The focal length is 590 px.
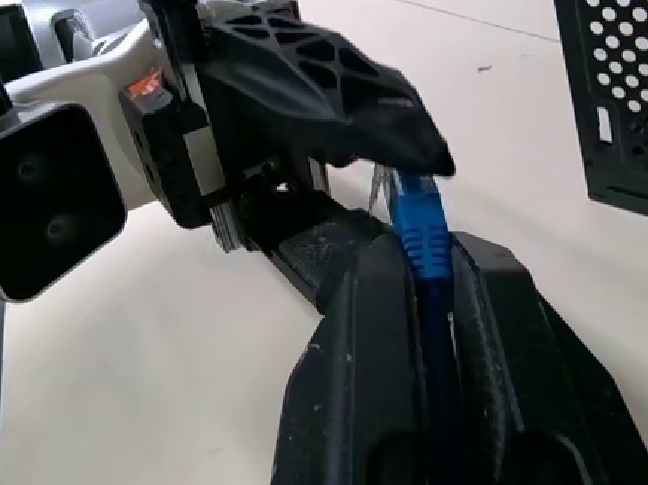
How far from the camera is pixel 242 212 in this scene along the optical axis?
6.95 inches

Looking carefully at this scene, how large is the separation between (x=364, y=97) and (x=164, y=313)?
22.6 cm

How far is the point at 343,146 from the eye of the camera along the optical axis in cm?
10.5

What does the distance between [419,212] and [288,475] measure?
48mm

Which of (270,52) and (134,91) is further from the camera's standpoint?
(134,91)

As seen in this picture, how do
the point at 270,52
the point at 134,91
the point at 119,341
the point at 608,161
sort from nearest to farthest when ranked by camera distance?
the point at 270,52 < the point at 134,91 < the point at 608,161 < the point at 119,341

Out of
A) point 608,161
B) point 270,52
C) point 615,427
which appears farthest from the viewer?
point 608,161

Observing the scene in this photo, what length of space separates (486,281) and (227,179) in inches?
4.31

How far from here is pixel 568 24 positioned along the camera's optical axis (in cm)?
19.0

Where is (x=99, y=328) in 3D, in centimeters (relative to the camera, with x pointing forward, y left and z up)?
(31.5, 11.6, -4.4)

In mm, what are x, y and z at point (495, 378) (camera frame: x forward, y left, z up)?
(64, -19, -15)

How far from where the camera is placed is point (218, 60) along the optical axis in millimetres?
145

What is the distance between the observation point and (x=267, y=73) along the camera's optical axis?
128mm

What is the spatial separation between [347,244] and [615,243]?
13.2 centimetres

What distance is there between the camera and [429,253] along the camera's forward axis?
0.091 meters

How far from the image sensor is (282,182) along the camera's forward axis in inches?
7.12

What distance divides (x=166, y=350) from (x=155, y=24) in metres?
0.179

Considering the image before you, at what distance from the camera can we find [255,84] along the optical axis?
0.438 ft

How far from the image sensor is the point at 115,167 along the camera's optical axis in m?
0.172

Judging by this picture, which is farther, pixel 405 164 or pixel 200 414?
pixel 200 414

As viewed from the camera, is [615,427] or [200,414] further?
[200,414]

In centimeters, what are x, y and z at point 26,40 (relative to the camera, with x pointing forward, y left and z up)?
(21.4, 10.8, 7.3)

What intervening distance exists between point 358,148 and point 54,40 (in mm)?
160
